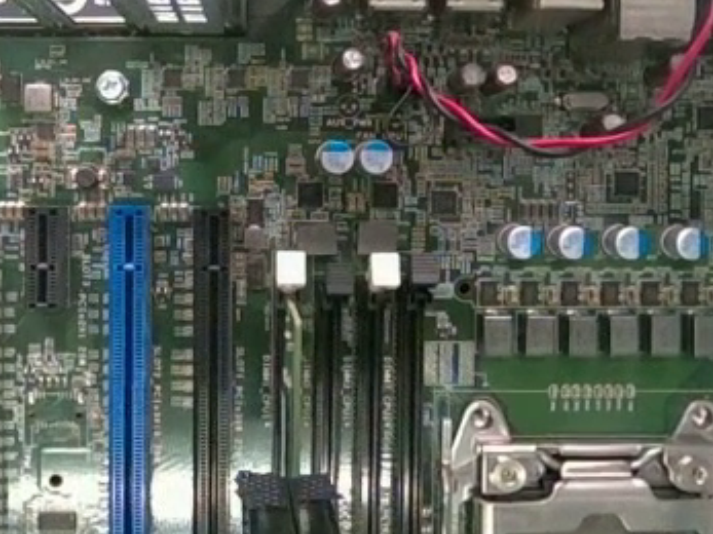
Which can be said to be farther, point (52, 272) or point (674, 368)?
point (674, 368)

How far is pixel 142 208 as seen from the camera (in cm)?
18.7

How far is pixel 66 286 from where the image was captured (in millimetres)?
195

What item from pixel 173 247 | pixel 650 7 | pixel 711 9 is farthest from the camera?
pixel 173 247

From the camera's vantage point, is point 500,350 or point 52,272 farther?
point 500,350

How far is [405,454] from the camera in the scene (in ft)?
0.695

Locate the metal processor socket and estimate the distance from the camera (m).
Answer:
(598, 498), 0.213 m

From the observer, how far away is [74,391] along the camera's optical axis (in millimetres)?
200

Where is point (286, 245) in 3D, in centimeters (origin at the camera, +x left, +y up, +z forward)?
(1.8, 0.6, 20.4)

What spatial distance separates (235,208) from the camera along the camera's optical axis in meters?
0.202

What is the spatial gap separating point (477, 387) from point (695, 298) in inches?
2.35

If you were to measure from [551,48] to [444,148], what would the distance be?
3.7 cm

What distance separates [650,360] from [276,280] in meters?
0.101

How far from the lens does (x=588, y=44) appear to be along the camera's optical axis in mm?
198

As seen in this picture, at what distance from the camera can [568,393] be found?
21.7 cm

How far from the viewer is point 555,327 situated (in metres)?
0.211

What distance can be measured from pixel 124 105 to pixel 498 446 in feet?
0.415

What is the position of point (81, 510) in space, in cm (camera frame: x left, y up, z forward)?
(7.0, -6.2, 20.3)
